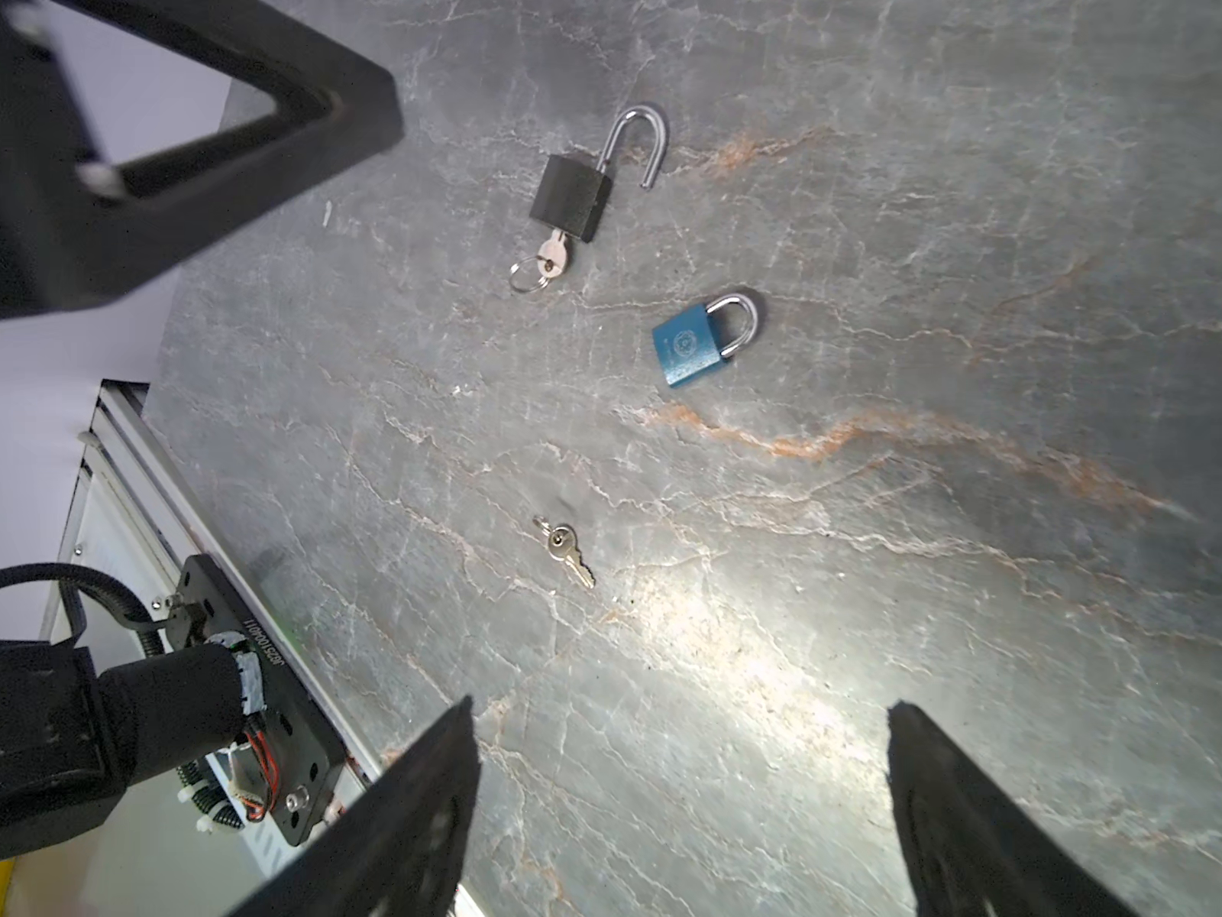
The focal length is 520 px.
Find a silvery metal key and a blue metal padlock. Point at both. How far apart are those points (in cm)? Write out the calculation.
Silvery metal key: at (563, 549), depth ≈ 23.7 cm
Blue metal padlock: at (685, 341), depth ≈ 20.2 cm
Gap in the image plane ≈ 10.0 cm
Depth gap = 23.7 - 20.2 = 3.5 cm
Straight-line distance = sqrt(gap in the image plane^2 + depth gap^2) = sqrt(10.0^2 + 3.5^2) = 10.6 cm
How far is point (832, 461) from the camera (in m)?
0.186
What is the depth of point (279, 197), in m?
0.121
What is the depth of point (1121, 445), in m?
0.151
